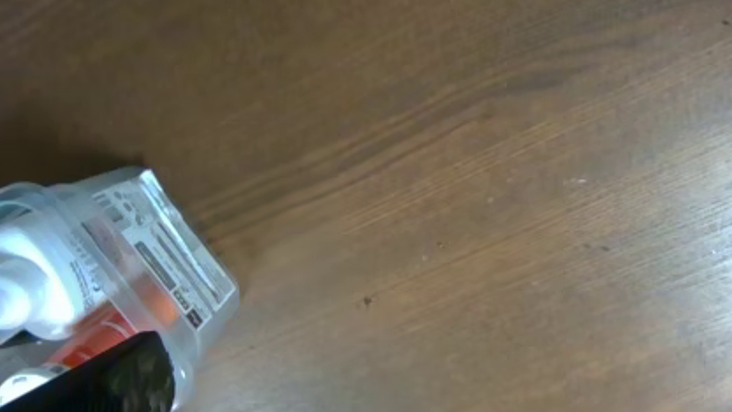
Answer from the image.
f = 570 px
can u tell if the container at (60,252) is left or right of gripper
I'd say left.
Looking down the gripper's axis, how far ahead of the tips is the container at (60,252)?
Looks like 14.5cm.
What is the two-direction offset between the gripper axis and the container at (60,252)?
It's 17.8cm to the left and 7.8cm down.
